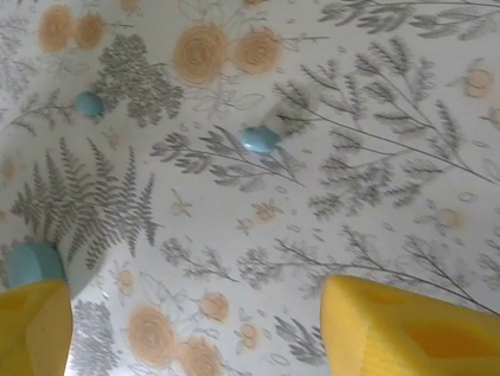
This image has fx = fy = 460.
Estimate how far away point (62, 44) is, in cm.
38.4
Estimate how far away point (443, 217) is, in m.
0.23
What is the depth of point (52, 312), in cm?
8.3
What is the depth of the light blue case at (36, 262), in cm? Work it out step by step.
Physical span ≈ 4.4 cm
Opposite edges: (7, 266), (61, 259)
Span in the image = √((61 − 7)² + (266 − 259)²) = 54 px
Distance from the camera = focal length × physical span ÷ span in the image = 460 × 4.4 ÷ 54 = 37.5 cm
